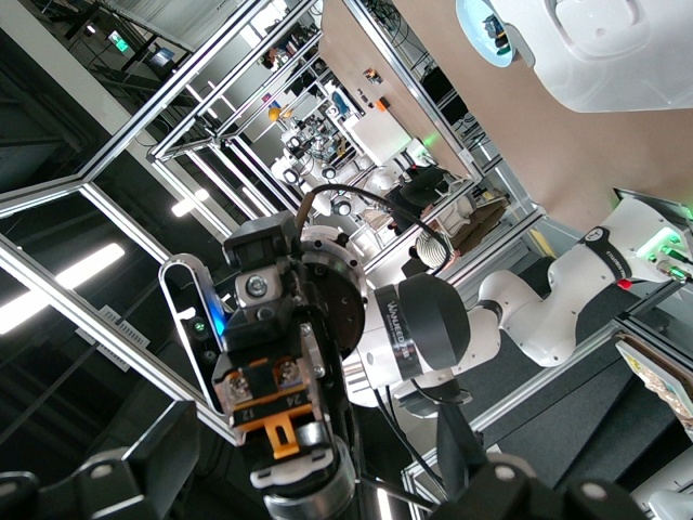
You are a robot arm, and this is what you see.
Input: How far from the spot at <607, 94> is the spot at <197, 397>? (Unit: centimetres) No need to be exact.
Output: 109 centimetres
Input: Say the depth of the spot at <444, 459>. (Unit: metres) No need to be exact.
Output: 0.13 metres
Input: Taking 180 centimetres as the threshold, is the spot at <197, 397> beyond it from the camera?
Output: no
